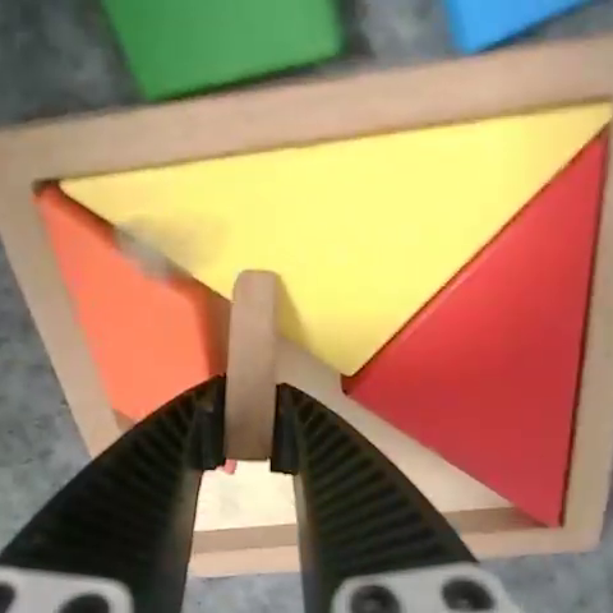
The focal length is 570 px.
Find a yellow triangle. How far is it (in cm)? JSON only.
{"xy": [378, 217], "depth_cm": 11.1}
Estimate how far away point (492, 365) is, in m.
0.125
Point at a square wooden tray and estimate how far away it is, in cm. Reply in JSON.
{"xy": [289, 109], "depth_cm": 10.4}
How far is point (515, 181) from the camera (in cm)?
10.7
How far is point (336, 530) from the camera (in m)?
0.087
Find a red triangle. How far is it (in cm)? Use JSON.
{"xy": [506, 345], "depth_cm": 12.2}
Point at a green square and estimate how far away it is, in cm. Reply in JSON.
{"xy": [225, 38], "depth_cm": 9.7}
